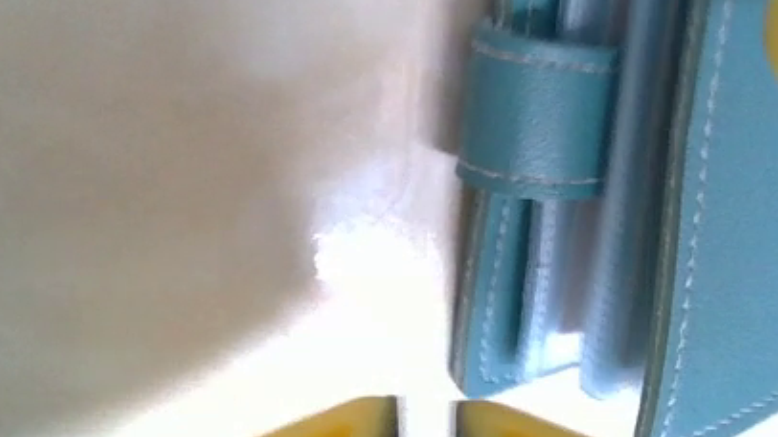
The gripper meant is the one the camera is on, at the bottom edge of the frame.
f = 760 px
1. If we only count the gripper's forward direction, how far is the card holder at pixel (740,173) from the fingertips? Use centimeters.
Approx. 2.0 centimeters.
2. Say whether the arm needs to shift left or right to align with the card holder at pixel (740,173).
Right, that's it.
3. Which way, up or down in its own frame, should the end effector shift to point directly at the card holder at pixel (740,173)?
Go up.
